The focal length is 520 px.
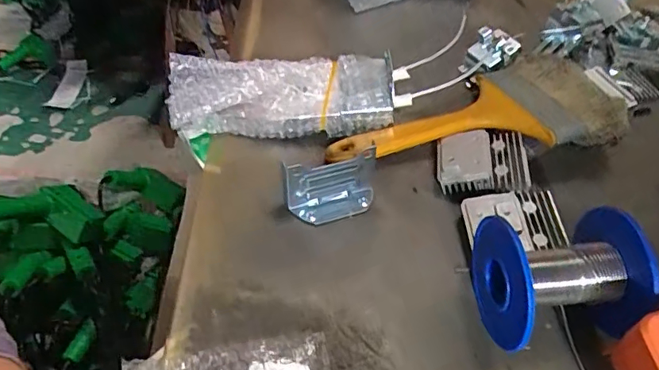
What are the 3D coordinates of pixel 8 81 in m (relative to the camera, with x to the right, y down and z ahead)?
(-0.899, -0.290, 1.443)

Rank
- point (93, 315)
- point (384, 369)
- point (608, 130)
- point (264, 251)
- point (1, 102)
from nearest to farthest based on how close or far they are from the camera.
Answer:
point (384, 369), point (264, 251), point (608, 130), point (93, 315), point (1, 102)

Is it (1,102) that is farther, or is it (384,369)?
(1,102)

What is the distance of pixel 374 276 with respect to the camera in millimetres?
293

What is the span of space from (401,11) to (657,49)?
0.761ft

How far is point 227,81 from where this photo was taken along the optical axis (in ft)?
1.128

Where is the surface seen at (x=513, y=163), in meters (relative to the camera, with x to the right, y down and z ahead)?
(0.120, -0.014, 0.336)

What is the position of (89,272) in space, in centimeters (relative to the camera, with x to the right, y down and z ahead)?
(-40.7, 14.9, 87.5)

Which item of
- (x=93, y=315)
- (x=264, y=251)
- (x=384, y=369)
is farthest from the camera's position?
(x=93, y=315)

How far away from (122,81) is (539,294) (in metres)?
1.482

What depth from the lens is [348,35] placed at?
0.512 meters

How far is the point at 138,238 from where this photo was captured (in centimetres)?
91.6

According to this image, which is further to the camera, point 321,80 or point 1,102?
point 1,102

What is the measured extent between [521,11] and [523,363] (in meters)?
0.347

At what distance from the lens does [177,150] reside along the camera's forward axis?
1392 mm

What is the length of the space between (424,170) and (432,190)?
0.055 ft

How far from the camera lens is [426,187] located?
34.1 cm

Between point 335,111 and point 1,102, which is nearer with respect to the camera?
point 335,111

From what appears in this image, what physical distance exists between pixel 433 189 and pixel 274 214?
10.6 centimetres

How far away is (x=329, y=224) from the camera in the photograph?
0.321 m

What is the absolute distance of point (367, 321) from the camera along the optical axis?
276mm

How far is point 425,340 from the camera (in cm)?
27.2

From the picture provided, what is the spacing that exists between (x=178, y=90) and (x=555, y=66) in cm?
27.4
